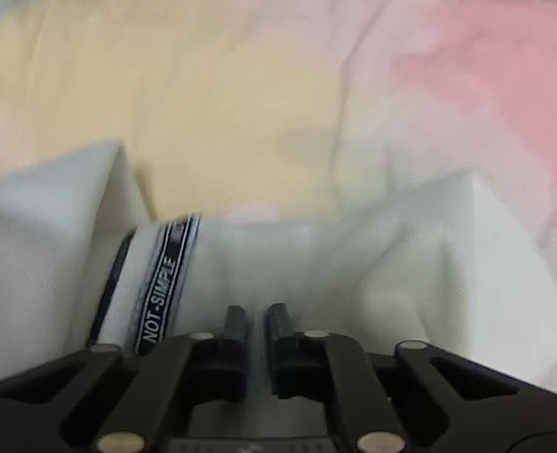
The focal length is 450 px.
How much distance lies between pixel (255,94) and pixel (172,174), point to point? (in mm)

70 mm

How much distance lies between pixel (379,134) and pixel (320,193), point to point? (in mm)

51 mm

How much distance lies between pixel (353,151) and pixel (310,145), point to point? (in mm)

24 mm

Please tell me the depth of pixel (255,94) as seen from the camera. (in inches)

10.0 in

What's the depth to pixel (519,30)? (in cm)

26.9 cm

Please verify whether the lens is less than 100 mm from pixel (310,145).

no

